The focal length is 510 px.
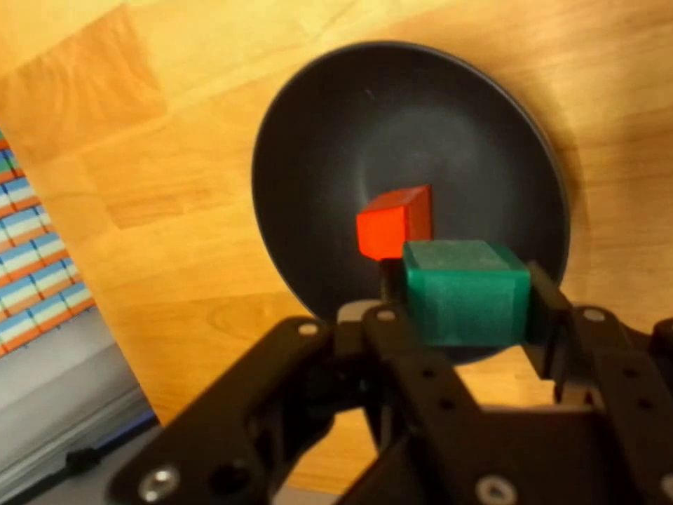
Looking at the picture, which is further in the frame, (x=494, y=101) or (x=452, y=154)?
(x=452, y=154)

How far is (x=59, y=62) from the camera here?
1.394 ft

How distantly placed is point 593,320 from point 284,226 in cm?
21.2

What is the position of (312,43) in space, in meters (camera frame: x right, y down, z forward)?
(-0.014, -0.125, 0.309)

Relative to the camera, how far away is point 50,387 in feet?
2.446

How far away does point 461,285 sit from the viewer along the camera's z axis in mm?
143

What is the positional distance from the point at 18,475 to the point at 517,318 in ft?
2.208

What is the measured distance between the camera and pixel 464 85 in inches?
9.57

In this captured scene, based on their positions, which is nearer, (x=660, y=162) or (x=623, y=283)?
(x=660, y=162)

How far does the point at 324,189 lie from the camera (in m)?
0.319

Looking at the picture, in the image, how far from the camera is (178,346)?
0.513 m

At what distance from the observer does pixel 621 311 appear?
0.281 m

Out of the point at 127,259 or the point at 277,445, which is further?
the point at 127,259

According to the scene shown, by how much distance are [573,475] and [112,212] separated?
1.511ft

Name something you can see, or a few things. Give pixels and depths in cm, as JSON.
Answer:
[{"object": "green block", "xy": [469, 301], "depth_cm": 14.4}, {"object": "bright orange block", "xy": [385, 228], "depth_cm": 28.1}]

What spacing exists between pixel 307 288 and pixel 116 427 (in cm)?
49.4

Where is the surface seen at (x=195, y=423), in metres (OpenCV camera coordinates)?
(-0.024, 0.029, 0.090)

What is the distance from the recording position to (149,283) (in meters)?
0.488
